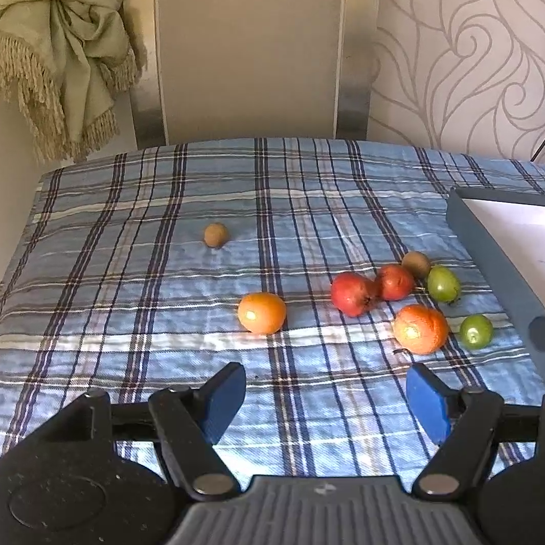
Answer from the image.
[request] For someone facing the lens head-on, which arm, right or left, would have to reach across their body to touch the plaid cloth at (113,296)?
[reply] left
[request] If you kept only the pixel columns with index above width / 2, would the pale green round fruit at (443,285) still be visible?
[reply] yes
[request] Counting pixel columns from the left edge, does the pale green round fruit at (443,285) come after the middle column?
[reply] yes
